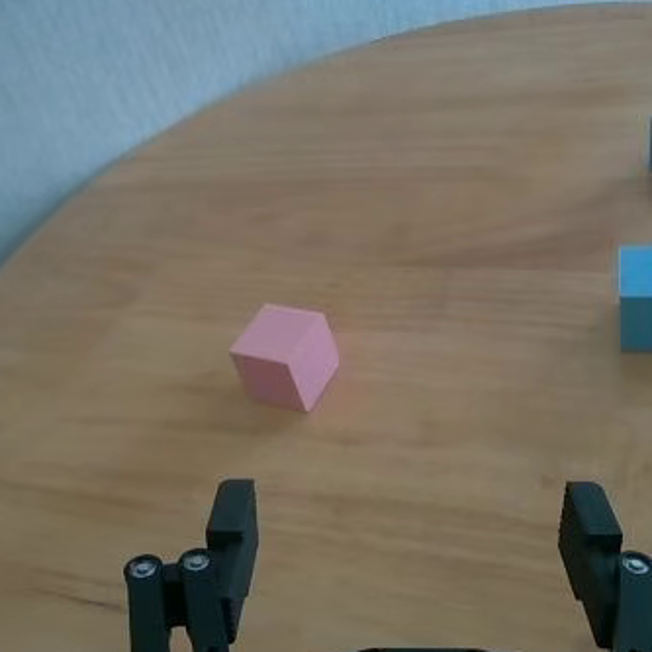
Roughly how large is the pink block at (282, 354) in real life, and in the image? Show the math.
Real size ≈ 4.6 cm
Endpoints: (233, 342), (337, 368)
Size in pixels = √((337 - 233)² + (368 - 342)²) = 107 px
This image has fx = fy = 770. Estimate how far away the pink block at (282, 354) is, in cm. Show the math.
Depth = focal length × real size / size in pixels = 770 × 4.6 / 107 = 33.1 cm
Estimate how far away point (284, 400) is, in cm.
32.1
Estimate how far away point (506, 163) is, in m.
0.429
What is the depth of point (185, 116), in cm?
56.7
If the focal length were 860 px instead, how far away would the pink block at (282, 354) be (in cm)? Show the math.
Depth = focal length × real size / size in pixels = 860 × 4.6 / 107 = 37.0 cm
